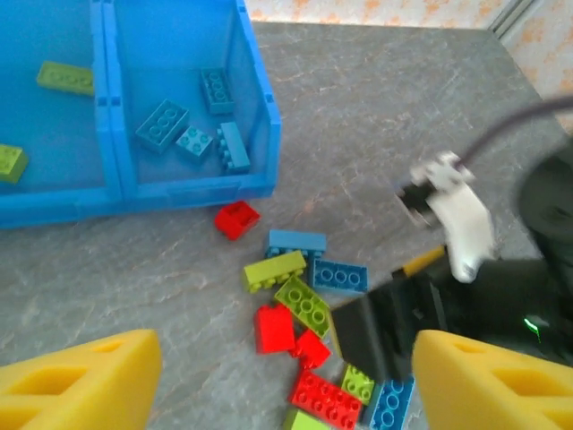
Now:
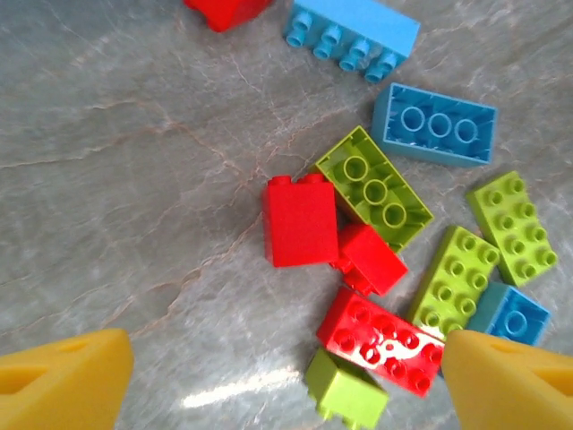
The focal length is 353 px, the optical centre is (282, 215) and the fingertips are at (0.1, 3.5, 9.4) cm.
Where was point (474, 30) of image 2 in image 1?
[355, 232]
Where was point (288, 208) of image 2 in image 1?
[268, 321]
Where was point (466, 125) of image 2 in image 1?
[353, 276]
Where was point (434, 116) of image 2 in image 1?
[337, 273]
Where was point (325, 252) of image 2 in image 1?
[287, 343]
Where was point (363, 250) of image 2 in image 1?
[306, 340]
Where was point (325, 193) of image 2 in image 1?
[285, 312]
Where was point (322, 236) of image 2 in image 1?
[285, 334]
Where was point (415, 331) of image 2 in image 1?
[342, 392]
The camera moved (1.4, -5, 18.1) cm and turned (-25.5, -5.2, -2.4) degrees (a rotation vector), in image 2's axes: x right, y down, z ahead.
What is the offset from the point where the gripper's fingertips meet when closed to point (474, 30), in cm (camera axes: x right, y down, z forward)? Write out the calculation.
In image 1: (355, 232)
Lens distortion: small
Without the rotation = (355, 232) rotated by (25.5, 5.2, 2.4) degrees = (400, 70)
Shift in x = 400 − 474 = -74 px
Pixels from centre = 400 − 282 = 118 px
Depth = (focal length × move right − pixels from centre × move ahead) ÷ shift = (353 × 1.4 − 118 × 18.1) ÷ (-74) = (494.2 − 2135.8) ÷ (-74) = -1641.6 ÷ (-74) = 22.2 cm
Right of the camera ≈ 12.2 cm
Down from the camera ≈ -11.7 cm
From the fingertips = (right, down, depth) − fingertips = (12.2, -11.7, 22.2) − (0.1, 3.5, 9.4) = (12.1, -15.2, 12.8) cm
If I closed now, would that point be between the fingertips? no
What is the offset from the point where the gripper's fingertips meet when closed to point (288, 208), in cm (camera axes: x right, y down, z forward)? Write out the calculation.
In image 1: (268, 321)
Lens distortion: small
Without the rotation = (268, 321) rotated by (25.5, 5.2, 2.4) degrees = (300, 160)
Shift in y = 160 − 208 = -48 px
Pixels from centre = 160 − 215 = -55 px
Depth = (focal length × move down − pixels from centre × move ahead) ÷ shift = (353 × (-5) − (-55) × 18.1) ÷ (-48) = (-1765 − (-995.5)) ÷ (-48) = -769.5 ÷ (-48) = 16.0 cm
Right of the camera = (x − centre x) × depth ÷ focal length = (288 − 282) × 16.0 ÷ 353 = 0.3 cm
Down from the camera = (y − centre y) × depth ÷ focal length = (208 − 215) × 16.0 ÷ 353 = -0.3 cm
From the fingertips = (right, down, depth) − fingertips = (0.3, -0.3, 16.0) − (0.1, 3.5, 9.4) = (0.2, -3.8, 6.6) cm
If I closed now, would that point be between the fingertips? no
